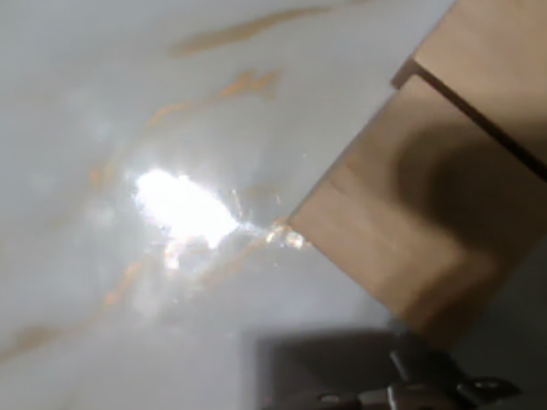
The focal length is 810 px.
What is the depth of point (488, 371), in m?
0.244
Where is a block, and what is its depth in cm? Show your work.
Location: (428, 210)
Edge pixels: (350, 147), (504, 278)
Size in the image = sqrt((504 - 350)**2 + (278 - 147)**2) = 202 px
Actual size ~ 4.9 cm
Depth = focal length * actual size / size in the image = 810 * 4.9 / 202 = 19.6 cm
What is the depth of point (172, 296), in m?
0.245
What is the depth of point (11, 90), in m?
0.246
